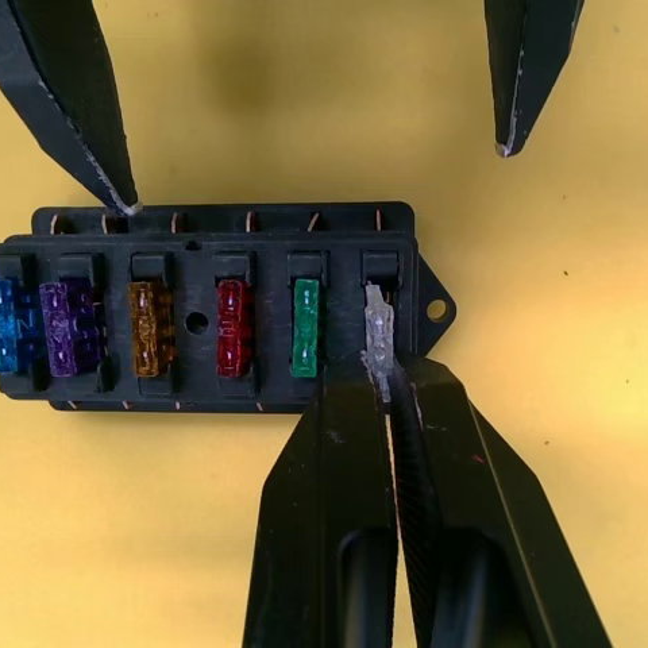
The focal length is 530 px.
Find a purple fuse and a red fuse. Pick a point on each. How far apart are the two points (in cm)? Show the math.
Purple fuse: pixel (74, 336), depth ~ 11.4 cm
Red fuse: pixel (232, 290), depth ~ 11.4 cm
Gap across the image ~ 3.6 cm
Depth gap = 11.4 - 11.4 = 0.0 cm
Total distance = sqrt(gap across the image**2 + depth gap**2) = sqrt(3.6**2 + 0.0**2) = 3.6 cm
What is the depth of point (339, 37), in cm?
12.6
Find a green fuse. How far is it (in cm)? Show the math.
Location: (305, 340)
Opposite edges: (304, 377), (306, 280)
Span in the image = sqrt((306 - 304)**2 + (377 - 280)**2) = 97 px
True span ~ 2.1 cm
Depth = focal length * true span / span in the image = 530 * 2.1 / 97 = 11.5 cm
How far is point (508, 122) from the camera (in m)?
0.095
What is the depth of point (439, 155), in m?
0.129
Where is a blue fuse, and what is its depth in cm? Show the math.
Location: (16, 347)
Opposite edges: (12, 280), (18, 372)
Span in the image = sqrt((18 - 12)**2 + (372 - 280)**2) = 92 px
True span ~ 2.1 cm
Depth = focal length * true span / span in the image = 530 * 2.1 / 92 = 12.1 cm
